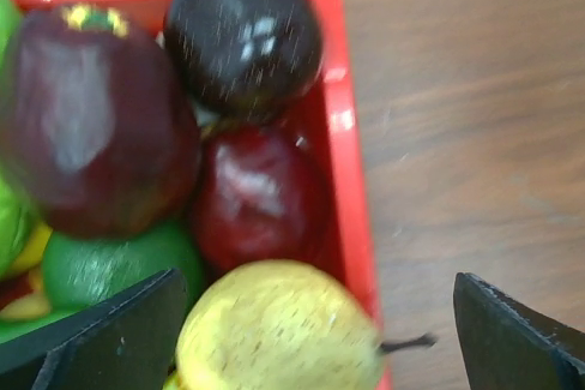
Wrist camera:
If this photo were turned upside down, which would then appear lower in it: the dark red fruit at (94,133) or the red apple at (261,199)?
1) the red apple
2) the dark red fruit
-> 2)
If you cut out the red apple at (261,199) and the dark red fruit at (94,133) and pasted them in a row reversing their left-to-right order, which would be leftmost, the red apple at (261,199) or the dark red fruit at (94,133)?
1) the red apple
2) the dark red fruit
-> 1)
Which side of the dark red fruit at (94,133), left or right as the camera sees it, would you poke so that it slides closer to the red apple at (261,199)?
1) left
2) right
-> 1)
